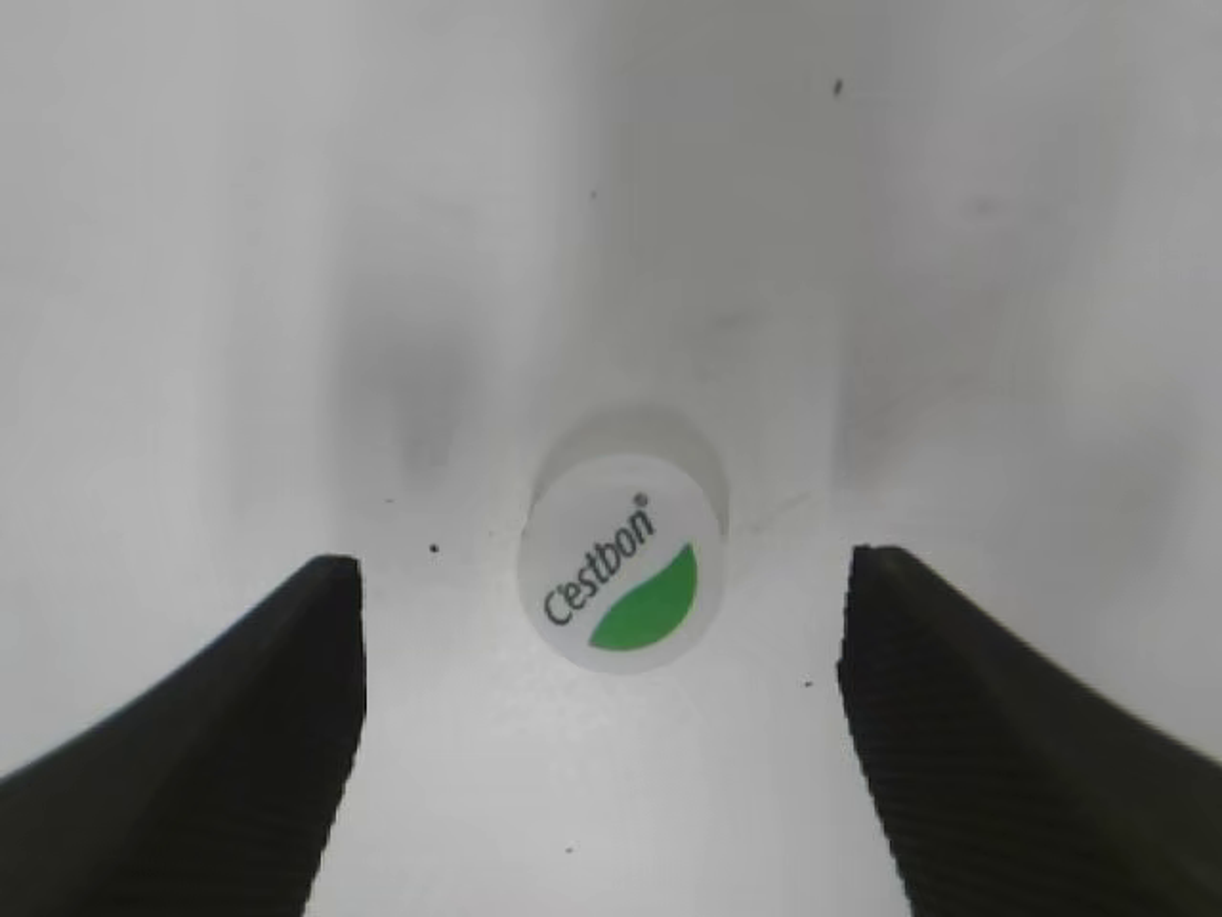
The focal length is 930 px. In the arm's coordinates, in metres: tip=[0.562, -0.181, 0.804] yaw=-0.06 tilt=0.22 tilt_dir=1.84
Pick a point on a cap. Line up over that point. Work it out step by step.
Cap: at (623, 562)
Going straight down, the gripper lands at: (611, 580)
Offset right in the image ≈ 0.002 m
Offset up in the image ≈ 0.003 m
Image right, in the arm's axes = (cos(yaw), sin(yaw)) = (cos(-0.06), sin(-0.06)) = (0.998, -0.060)
Image up, in the arm's axes = (-sin(yaw), cos(yaw)) = (0.060, 0.998)
Move = offset right · image right + offset up · image up = 0.002 · (0.998, -0.060) + 0.003 · (0.060, 0.998) = (0.002, 0.003) m
Goal = tip + move = (0.562, -0.181) + (0.002, 0.003) = (0.564, -0.178) m
Length of the move = √(0.002² + 0.003²) = 0.004 m
Lined up to begin with (within 0.02 m)? 0.004 < 0.02, so yes
